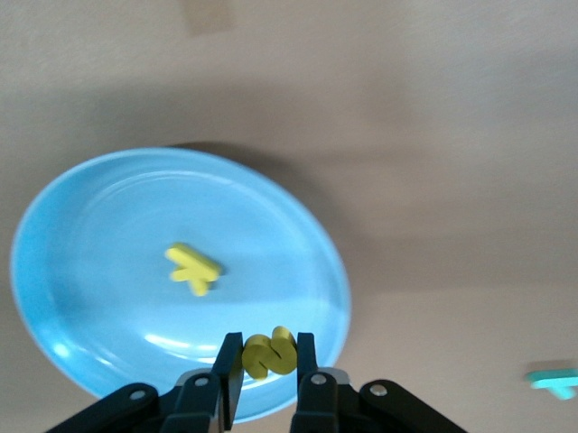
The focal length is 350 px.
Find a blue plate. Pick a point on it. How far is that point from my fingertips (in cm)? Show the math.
Where the fingertips would meet: at (269, 352), depth ≈ 16.4 cm
Blue plate: at (103, 308), depth ≈ 23.0 cm
Forward = object depth − fingertip depth = 23.0 − 16.4 = 6.6 cm
Right of the fingertips ≈ -11.5 cm
Down from the fingertips ≈ -0.4 cm
Total distance = √(forward² + right² + down²) = √(6.6² + (-11.5)² + (-0.4)²) = 13.3 cm
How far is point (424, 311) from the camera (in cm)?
23.4
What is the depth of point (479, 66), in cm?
17.5
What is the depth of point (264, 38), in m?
0.172
